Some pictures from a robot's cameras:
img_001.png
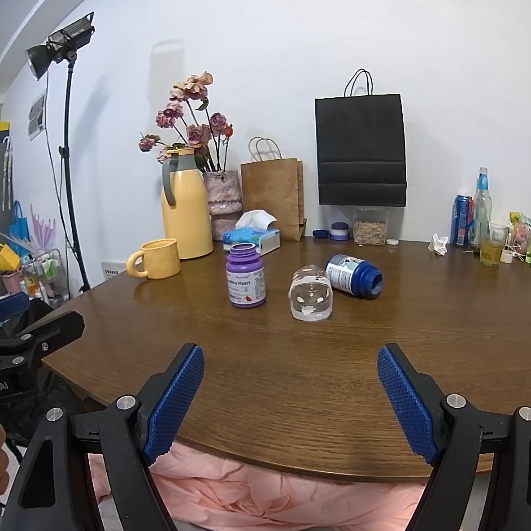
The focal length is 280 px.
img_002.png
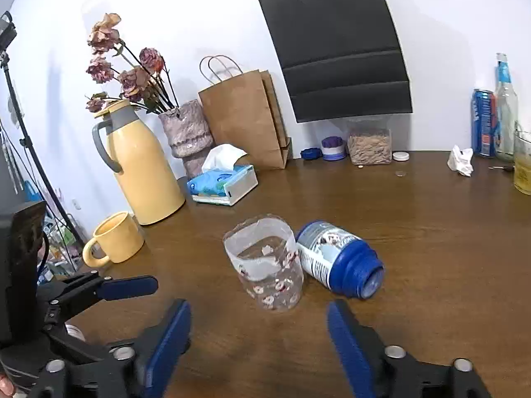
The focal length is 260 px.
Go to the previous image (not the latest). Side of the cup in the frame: right.
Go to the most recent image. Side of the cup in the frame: left.
